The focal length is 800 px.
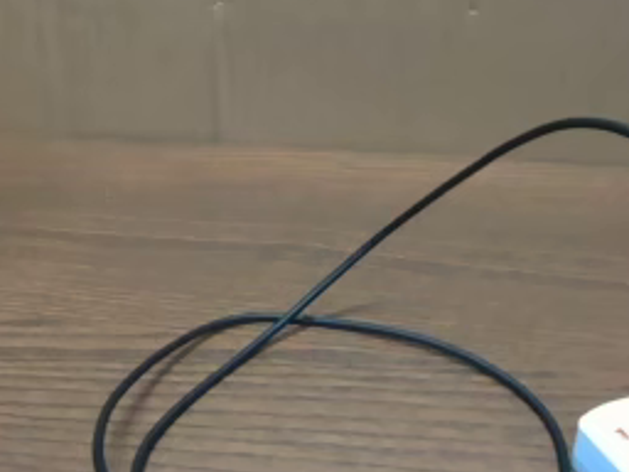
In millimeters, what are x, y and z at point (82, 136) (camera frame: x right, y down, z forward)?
(-198, -85, 664)

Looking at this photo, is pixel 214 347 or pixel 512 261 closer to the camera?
pixel 214 347

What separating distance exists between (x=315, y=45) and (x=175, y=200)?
0.162 metres

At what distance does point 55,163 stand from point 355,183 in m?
0.235

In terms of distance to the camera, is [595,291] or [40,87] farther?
[40,87]

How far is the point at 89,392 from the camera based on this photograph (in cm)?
38.7

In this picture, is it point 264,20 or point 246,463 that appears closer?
point 246,463

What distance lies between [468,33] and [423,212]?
143 mm

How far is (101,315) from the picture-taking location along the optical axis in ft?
1.448

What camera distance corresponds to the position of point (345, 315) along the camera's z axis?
1.458ft

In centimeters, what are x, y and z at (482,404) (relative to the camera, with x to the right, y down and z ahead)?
(7.8, 7.8, 38.5)

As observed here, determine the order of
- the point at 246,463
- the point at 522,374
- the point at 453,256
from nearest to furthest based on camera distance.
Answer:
the point at 246,463, the point at 522,374, the point at 453,256

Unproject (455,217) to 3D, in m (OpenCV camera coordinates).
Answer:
(0.093, -0.013, 0.540)

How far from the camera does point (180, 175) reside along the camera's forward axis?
0.597 metres

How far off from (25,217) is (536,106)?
1.243 feet

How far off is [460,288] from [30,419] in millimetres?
242

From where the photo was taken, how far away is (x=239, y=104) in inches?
25.03

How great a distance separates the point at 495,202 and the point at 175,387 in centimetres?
27.4

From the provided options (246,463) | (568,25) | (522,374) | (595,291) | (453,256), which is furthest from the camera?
(568,25)

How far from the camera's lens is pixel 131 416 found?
37.4cm

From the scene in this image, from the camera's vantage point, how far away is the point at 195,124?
25.59 inches

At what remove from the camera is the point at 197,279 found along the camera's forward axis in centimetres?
47.5

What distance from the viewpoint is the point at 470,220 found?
540 mm
